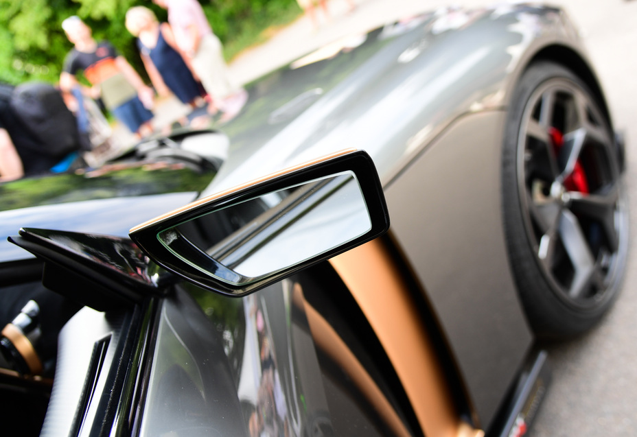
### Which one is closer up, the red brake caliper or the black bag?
The red brake caliper.

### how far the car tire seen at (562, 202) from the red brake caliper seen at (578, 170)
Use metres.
0.23 m.

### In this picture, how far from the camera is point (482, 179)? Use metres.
1.53 m.

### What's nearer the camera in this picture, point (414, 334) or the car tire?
Point (414, 334).

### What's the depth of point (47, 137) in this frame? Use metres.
2.98 m.

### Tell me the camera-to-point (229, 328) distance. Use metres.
1.14 m.

